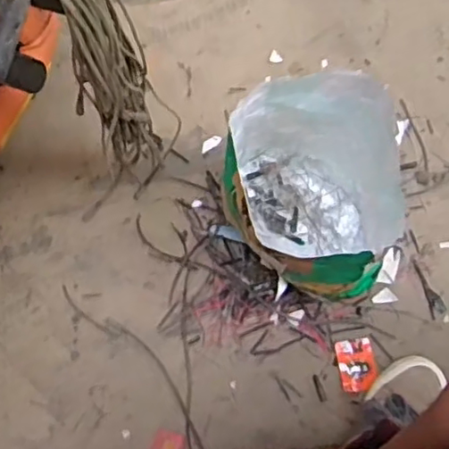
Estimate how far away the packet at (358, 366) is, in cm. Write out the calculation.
Endpoints: (351, 339), (362, 393)
Actual size: about 7.7 cm
Size in the image = sqrt((362 - 351)^2 + (393 - 339)^2) = 55 px
Focal length: about 610 px
Distance = focal length * actual size / size in the image = 610 * 7.7 / 55 = 85.4 cm
